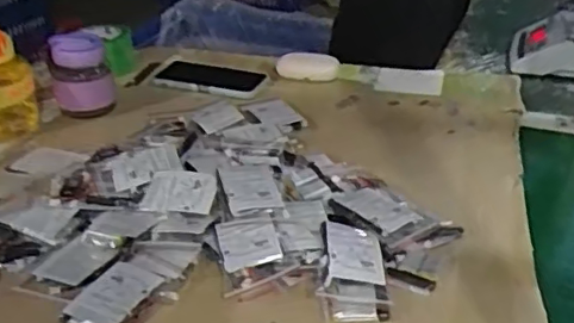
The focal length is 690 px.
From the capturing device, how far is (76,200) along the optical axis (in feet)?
2.408

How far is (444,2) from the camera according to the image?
49.96 inches

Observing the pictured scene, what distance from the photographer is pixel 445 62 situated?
1.160 m

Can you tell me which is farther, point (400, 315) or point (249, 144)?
point (249, 144)

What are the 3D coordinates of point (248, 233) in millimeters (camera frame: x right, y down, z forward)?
(-37, 68, 658)

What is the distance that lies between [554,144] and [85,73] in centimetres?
65.6

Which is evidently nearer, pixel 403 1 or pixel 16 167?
pixel 16 167

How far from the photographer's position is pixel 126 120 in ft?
3.309

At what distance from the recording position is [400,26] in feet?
4.423

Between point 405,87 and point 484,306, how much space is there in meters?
0.511

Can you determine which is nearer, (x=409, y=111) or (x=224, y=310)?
(x=224, y=310)

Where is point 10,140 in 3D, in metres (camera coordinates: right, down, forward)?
(-0.360, -0.028, 0.929)

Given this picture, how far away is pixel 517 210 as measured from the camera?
743mm

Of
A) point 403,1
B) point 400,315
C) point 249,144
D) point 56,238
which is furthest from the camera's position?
point 403,1

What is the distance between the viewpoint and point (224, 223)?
26.39 inches

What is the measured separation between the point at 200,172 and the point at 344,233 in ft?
0.582

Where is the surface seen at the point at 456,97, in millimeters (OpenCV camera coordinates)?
(253, -96, 1016)

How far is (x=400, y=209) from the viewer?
0.706m

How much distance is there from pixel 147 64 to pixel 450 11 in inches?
22.22

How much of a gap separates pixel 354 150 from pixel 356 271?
0.313m

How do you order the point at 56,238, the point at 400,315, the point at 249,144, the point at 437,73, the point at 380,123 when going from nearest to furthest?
the point at 400,315 → the point at 56,238 → the point at 249,144 → the point at 380,123 → the point at 437,73

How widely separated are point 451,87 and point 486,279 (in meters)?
0.456

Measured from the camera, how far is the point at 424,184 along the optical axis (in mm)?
804
